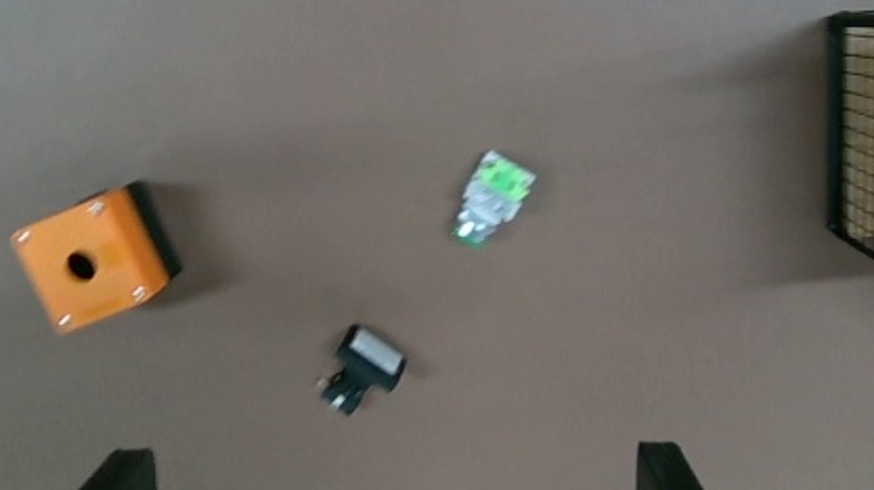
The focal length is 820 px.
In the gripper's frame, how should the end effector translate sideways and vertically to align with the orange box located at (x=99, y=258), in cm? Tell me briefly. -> You'd move 22.8 centimetres left and 3.9 centimetres down.
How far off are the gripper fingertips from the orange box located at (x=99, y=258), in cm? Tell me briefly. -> About 44.1 centimetres straight-line.
